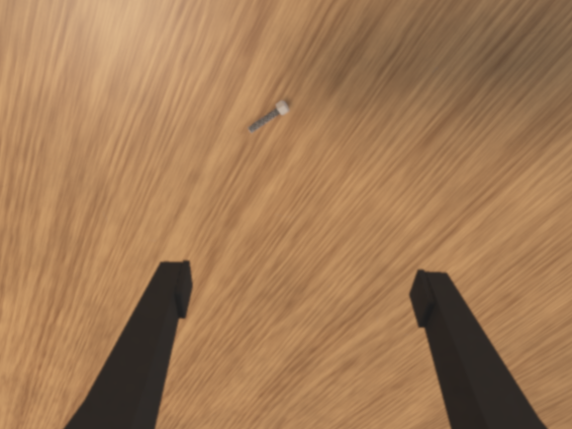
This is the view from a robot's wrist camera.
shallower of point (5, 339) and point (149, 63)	point (149, 63)
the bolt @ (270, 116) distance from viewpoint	22 centimetres
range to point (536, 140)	24 centimetres
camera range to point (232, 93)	22 centimetres
